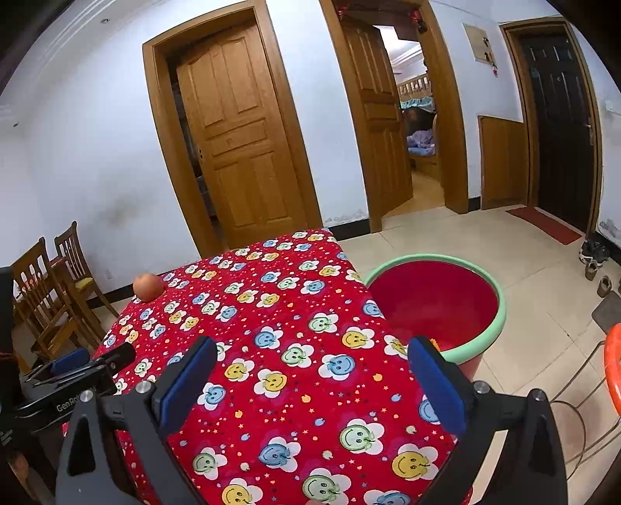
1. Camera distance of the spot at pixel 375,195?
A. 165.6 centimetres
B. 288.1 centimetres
A
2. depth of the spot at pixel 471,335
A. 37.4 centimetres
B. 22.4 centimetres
A
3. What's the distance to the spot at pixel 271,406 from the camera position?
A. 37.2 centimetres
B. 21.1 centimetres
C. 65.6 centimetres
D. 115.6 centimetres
B
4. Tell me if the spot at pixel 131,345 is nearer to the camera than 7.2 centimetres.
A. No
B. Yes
A
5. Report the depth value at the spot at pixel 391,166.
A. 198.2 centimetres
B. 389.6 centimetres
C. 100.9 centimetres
A
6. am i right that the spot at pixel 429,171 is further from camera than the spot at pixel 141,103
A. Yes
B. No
A
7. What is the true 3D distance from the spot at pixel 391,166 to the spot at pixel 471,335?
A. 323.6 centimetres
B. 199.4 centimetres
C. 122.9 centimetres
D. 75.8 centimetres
B
